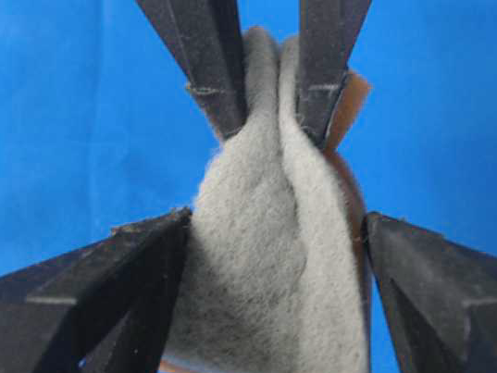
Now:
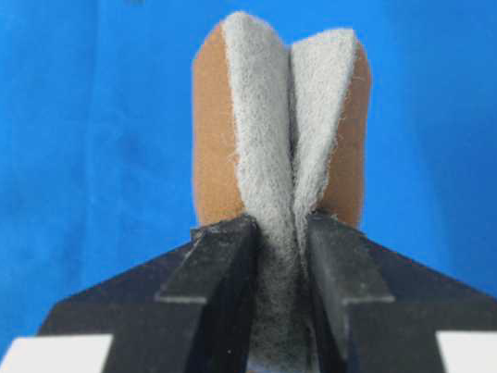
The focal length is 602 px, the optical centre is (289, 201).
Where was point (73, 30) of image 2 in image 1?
[75, 43]
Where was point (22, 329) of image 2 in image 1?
hidden
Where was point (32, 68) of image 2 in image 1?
[33, 84]
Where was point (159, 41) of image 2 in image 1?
[164, 53]
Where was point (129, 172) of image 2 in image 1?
[133, 193]
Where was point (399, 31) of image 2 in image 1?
[414, 40]
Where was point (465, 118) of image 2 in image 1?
[485, 130]
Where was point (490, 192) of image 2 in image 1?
out of view
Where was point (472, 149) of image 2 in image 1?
[494, 164]
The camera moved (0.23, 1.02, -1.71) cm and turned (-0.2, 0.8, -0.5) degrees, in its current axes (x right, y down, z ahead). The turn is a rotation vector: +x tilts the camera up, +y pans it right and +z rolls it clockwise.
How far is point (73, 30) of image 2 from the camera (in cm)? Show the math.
Same point in image 1: (75, 43)
Lens distortion: small
Without the rotation = (75, 43) rotated by (0.2, -0.8, 0.5) degrees = (67, 38)
Parallax in y = 38 - 30 = 8 px, too small to triangulate
Depth ≈ 38.4 cm
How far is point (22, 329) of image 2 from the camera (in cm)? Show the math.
Same point in image 1: hidden, so can't triangulate
Depth ≈ 30.3 cm
